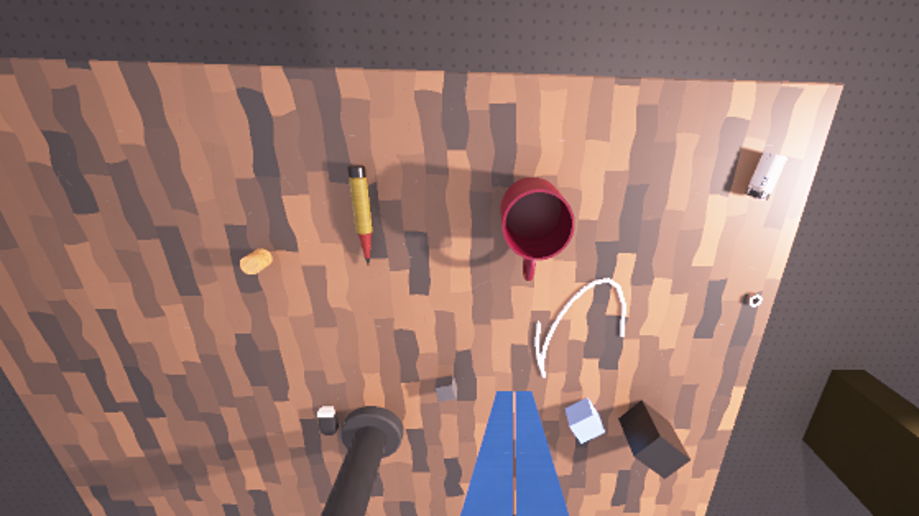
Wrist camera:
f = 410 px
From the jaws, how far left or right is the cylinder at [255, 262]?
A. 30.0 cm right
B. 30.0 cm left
B
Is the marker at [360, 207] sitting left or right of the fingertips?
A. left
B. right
A
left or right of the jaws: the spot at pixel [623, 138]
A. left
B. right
B
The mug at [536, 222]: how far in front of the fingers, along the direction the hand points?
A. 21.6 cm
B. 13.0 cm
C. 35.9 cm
C
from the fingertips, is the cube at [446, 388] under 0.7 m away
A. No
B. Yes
B
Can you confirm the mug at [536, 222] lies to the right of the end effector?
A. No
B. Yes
B
